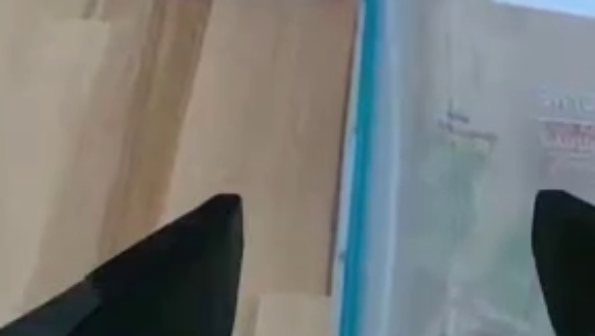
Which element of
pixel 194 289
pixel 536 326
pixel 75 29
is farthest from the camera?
pixel 75 29

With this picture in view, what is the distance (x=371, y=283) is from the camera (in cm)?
19.5

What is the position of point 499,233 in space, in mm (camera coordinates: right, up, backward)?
(82, -26, -268)

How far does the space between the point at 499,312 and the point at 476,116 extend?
8.5cm

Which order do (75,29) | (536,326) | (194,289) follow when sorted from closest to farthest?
(194,289) < (536,326) < (75,29)

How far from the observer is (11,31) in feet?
1.030

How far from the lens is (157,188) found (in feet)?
0.914

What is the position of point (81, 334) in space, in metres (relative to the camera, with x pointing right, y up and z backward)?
(-0.020, -0.015, -0.064)

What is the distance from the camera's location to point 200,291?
0.276 feet

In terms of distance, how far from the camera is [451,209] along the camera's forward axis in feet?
0.896

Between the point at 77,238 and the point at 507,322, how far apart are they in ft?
0.556

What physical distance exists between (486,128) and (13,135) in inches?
8.06

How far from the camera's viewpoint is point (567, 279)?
9.3 centimetres

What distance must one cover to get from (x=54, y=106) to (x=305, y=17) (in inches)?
4.76

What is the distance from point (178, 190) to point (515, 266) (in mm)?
139

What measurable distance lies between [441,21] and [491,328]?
0.116 meters

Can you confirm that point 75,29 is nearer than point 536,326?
No

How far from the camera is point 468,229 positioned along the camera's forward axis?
0.882 feet

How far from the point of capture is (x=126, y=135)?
29.0 cm

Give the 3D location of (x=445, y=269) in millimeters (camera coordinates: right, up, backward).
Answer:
(58, -39, -262)

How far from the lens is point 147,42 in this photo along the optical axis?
1.019 feet

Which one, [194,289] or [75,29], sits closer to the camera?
[194,289]
